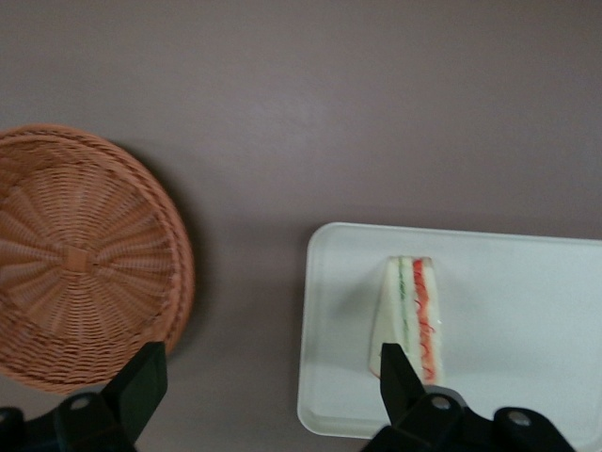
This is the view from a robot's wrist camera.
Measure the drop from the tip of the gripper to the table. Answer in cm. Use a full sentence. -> To bring its tips level with the table, the hand must descend 26.1 cm.
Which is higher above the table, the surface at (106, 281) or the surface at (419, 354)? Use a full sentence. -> Of the surface at (106, 281) and the surface at (419, 354), the surface at (419, 354) is higher.
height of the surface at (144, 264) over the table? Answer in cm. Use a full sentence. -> Relative to the table, the height of the surface at (144, 264) is 1.6 cm.
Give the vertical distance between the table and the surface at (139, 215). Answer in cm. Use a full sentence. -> Measured up from the table, the surface at (139, 215) is at 1.6 cm.
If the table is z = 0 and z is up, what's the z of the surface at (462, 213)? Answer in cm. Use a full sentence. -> Relative to the table, the height of the surface at (462, 213) is 0.0 cm.
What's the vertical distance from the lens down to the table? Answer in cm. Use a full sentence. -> The camera is 41.4 cm above the table.
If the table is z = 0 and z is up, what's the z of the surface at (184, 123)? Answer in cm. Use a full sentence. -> The surface at (184, 123) is 0.0 cm above the table.
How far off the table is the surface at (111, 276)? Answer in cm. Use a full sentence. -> Relative to the table, the height of the surface at (111, 276) is 1.6 cm.
